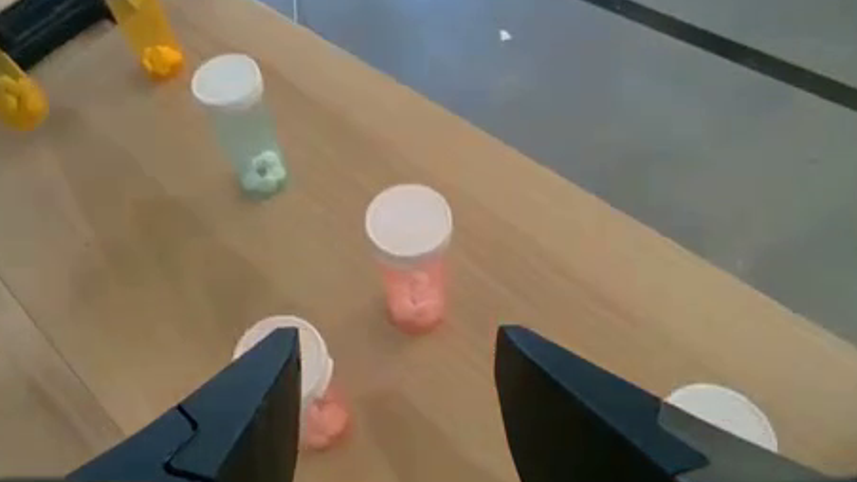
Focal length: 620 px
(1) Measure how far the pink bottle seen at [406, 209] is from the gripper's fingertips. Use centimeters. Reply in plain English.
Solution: Looks like 8.5 centimeters.
